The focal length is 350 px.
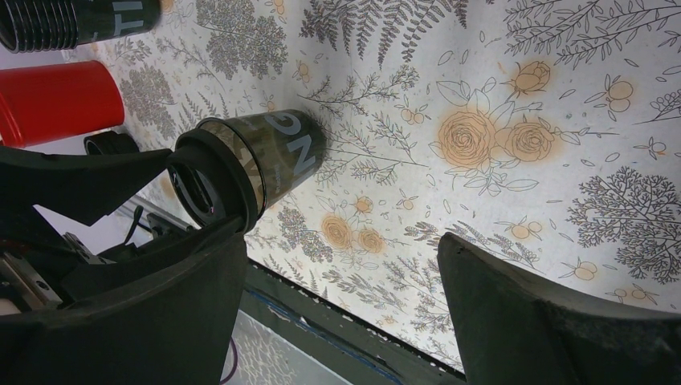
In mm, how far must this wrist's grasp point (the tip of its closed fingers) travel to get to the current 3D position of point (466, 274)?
55

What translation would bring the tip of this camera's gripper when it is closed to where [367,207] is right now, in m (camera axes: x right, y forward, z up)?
(0.023, 0.179, 0.008)

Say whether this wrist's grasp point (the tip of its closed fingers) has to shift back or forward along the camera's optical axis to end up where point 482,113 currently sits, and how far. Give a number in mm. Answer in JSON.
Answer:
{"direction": "forward", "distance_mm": 83}

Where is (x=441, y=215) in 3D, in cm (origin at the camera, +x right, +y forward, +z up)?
(8.0, 28.4, -1.5)

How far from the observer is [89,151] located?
1.902 ft

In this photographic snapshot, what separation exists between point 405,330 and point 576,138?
0.250 meters

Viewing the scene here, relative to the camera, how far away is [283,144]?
10.92 inches

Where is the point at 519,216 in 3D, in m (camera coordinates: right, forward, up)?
(0.125, 0.245, -0.014)

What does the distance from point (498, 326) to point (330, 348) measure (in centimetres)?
41.3

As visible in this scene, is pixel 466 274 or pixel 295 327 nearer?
pixel 466 274

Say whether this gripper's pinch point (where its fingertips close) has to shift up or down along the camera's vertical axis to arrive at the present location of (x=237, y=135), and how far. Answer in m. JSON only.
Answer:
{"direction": "up", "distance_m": 0.062}

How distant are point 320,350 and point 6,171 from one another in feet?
1.339

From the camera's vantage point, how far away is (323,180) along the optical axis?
348 mm

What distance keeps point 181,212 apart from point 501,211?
50.8 cm

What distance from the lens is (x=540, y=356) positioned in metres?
0.071

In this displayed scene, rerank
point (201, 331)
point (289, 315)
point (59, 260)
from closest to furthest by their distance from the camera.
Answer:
point (201, 331) < point (59, 260) < point (289, 315)

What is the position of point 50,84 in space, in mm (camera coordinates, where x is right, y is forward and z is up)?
(-410, 481, 157)

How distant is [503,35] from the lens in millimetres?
207

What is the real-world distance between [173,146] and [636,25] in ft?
1.702

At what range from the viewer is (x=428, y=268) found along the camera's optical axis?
31.3cm

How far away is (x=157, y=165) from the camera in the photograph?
0.838ft

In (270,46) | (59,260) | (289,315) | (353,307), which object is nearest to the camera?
(59,260)

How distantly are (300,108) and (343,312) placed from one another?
0.805 ft

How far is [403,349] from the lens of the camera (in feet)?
1.240

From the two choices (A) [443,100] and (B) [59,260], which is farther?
(A) [443,100]

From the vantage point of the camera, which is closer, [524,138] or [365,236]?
[524,138]

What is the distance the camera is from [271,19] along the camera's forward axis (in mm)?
307
